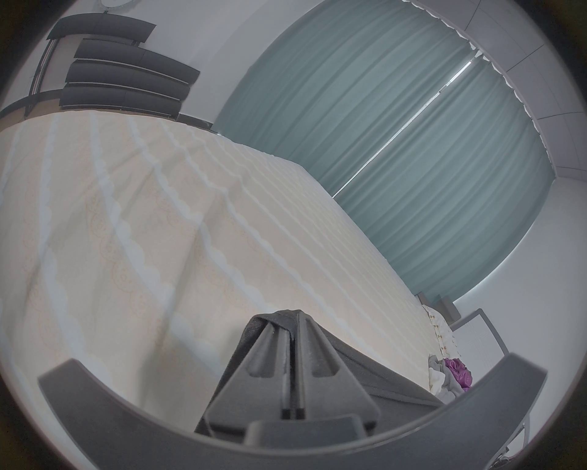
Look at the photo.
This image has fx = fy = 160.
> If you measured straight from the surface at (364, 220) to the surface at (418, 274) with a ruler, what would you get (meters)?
Somewhere around 0.804 m.
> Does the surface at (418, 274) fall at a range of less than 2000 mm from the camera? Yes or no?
yes
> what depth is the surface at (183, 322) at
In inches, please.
The camera is 3.8 in from the surface at (183, 322).
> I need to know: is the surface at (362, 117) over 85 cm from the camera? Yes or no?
yes
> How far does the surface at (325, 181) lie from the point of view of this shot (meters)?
Around 1.377 m.
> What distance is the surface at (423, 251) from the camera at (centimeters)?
Somewhere near 122.3 cm.
